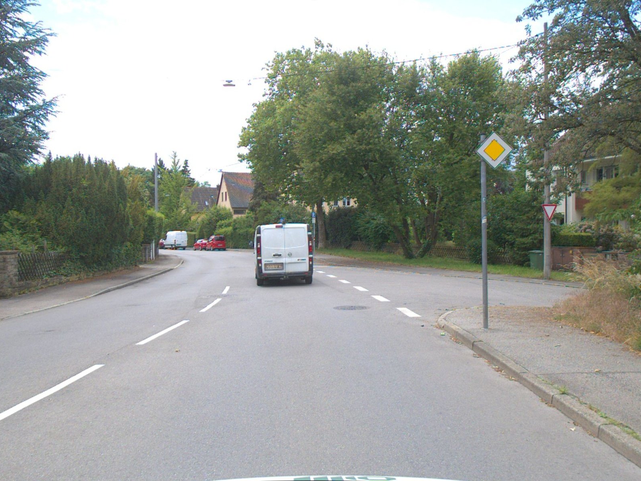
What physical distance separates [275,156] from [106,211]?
87.5 feet

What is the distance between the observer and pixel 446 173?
118 ft

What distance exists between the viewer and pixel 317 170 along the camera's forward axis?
35.7m

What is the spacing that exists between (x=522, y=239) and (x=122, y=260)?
20.4 metres

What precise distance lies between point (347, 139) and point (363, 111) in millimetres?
2382

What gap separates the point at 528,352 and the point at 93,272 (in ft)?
68.2

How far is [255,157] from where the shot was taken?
51.3 m

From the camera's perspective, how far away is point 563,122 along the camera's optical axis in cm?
1245

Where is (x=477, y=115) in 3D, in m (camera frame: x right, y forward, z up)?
(8.48, 35.06, 6.43)

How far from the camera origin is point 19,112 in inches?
1081

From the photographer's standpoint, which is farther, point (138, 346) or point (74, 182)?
point (74, 182)

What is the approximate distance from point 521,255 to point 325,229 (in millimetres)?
21181

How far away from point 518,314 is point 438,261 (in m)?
24.8

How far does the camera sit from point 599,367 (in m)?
7.32

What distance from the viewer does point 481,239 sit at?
1449 inches

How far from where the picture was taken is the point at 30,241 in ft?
72.2

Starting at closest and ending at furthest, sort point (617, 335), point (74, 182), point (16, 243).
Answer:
point (617, 335), point (16, 243), point (74, 182)

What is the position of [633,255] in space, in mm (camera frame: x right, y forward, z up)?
(5243, 10923, -248)

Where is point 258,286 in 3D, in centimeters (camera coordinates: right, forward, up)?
(-203, 2110, -142)

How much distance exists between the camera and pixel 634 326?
29.1 feet

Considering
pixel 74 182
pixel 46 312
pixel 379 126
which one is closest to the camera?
pixel 46 312

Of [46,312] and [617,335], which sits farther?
[46,312]

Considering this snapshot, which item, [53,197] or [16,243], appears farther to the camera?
[53,197]
